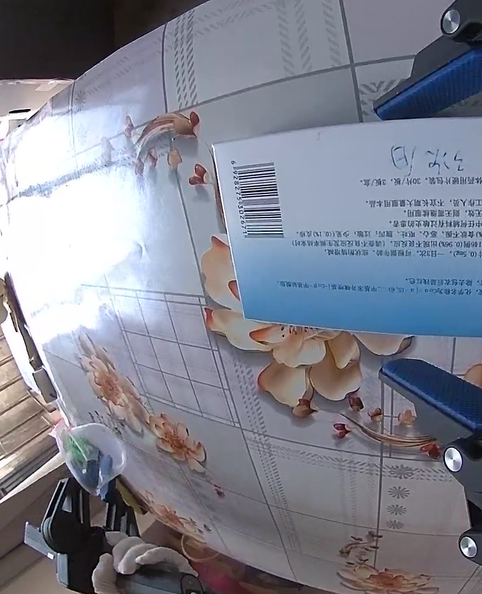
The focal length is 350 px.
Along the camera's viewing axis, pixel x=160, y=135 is 17.0 cm out.
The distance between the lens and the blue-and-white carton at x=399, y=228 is 9.3 cm.
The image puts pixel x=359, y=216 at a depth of 9.8 cm.
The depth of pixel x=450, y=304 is 9.3 cm.
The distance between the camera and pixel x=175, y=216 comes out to 18.6 cm.
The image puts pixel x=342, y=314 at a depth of 11.7 cm.
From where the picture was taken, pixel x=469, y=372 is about 13.2 cm away.
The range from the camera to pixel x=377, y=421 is 17.1 cm.
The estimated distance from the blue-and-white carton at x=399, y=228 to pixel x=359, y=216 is 1.3 cm.
